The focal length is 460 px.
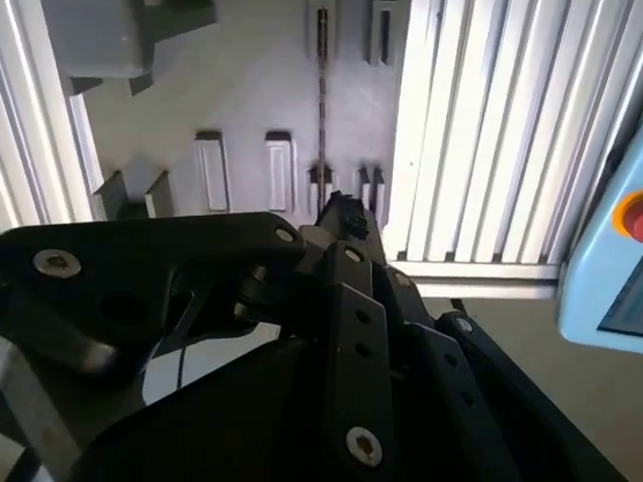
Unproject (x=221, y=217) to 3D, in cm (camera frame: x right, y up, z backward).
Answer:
(-2.2, 0.5, -10.4)

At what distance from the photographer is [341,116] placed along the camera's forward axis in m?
0.307

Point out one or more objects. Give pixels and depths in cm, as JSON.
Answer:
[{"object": "memory stick", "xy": [321, 94], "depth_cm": 29.9}, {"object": "light blue control pendant", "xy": [597, 279], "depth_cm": 34.5}, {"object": "tray", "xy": [245, 81], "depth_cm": 29.5}]

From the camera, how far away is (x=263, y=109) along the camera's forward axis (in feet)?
0.998

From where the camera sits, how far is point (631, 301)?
356 millimetres

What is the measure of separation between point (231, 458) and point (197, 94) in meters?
0.277

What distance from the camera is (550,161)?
0.332m

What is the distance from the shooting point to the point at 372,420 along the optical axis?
0.221 ft

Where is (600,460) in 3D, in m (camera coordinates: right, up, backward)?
(0.052, -0.041, -0.083)

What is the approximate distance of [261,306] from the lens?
105 mm

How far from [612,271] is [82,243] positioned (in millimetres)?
372

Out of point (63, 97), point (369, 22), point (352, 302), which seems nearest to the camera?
point (352, 302)

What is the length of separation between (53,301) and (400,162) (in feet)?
0.953

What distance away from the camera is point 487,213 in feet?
1.162

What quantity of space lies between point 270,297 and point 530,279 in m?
0.343

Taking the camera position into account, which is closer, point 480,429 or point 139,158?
point 480,429

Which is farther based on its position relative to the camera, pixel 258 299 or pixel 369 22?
pixel 369 22

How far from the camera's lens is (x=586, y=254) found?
0.334 m
